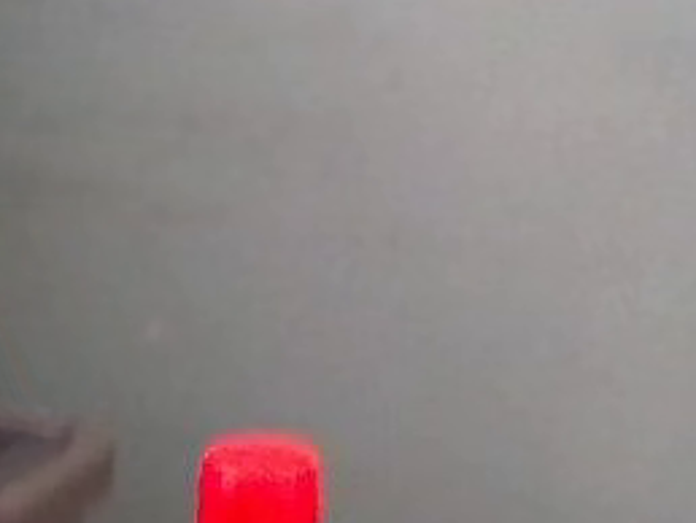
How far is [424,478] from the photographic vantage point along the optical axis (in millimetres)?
841

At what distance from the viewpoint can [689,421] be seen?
2.588 ft

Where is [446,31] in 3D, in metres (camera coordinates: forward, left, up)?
(0.774, -0.069, 0.162)

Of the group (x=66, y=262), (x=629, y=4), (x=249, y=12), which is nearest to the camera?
(x=629, y=4)

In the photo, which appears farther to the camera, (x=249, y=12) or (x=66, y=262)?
(x=66, y=262)

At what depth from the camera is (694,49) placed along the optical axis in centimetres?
74.2

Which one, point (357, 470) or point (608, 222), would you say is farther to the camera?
point (357, 470)

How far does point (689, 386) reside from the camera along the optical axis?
784mm

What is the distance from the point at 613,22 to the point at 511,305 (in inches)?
8.33

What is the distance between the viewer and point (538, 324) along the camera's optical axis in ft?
2.624

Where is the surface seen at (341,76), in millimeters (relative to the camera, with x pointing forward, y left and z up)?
(797, 5, 134)

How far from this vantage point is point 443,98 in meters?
0.783

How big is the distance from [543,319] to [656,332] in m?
0.082

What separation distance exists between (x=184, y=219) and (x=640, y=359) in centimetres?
36.4

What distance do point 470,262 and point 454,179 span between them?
0.208ft

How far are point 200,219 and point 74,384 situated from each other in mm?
185

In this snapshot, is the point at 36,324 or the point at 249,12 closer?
the point at 249,12

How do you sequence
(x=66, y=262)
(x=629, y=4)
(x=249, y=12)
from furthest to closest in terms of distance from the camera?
(x=66, y=262) > (x=249, y=12) > (x=629, y=4)

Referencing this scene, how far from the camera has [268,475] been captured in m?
0.239

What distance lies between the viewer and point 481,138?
0.783m

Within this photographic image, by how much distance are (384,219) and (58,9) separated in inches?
11.78

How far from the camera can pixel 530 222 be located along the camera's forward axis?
30.99 inches

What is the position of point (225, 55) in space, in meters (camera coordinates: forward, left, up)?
(0.811, 0.092, 0.153)
